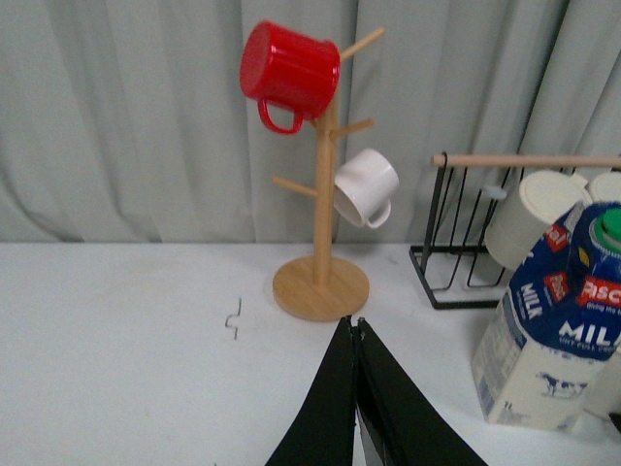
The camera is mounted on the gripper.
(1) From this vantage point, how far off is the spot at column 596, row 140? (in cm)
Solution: 50.2 centimetres
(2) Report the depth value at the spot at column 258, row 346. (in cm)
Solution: 43.2 centimetres
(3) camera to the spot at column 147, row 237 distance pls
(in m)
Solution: 0.600 metres
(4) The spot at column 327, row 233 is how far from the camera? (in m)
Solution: 0.460 metres
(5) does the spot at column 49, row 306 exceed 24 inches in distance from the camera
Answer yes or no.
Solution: No
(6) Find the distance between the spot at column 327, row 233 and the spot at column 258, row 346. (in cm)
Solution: 15.1 centimetres
